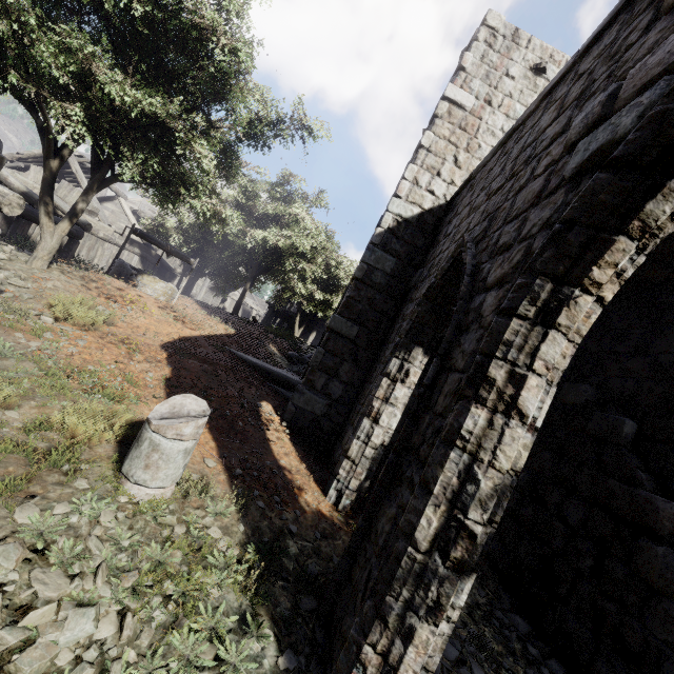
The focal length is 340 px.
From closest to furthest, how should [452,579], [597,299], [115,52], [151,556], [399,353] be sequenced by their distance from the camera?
1. [452,579]
2. [597,299]
3. [151,556]
4. [399,353]
5. [115,52]

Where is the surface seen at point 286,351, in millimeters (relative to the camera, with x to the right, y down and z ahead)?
(-2207, 627, 14867)

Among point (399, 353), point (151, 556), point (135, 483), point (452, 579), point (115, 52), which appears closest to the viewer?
point (452, 579)

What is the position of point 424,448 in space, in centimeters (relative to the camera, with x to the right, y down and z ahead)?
(73, 92, 279)

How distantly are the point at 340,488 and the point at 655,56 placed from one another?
5344 millimetres

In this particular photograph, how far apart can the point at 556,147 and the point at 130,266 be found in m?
11.2

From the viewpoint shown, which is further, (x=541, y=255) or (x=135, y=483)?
(x=135, y=483)

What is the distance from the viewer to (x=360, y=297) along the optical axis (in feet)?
23.6

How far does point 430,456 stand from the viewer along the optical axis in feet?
7.99

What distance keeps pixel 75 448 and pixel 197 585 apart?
1976 mm

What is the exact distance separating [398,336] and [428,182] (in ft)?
13.5

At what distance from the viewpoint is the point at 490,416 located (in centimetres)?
227

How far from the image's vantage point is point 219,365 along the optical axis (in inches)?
297

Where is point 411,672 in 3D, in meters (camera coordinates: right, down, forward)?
(0.45, 2.02, 2.03)

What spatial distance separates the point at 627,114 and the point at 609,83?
91 centimetres

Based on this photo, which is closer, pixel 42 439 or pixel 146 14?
pixel 42 439

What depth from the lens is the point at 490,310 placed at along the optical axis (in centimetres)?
286

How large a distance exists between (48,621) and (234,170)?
1066 cm

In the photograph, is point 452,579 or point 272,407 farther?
point 272,407

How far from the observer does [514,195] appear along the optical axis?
3.64m

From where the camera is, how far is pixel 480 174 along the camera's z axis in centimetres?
573

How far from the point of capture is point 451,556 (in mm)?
2086

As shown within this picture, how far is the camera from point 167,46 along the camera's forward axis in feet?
20.6
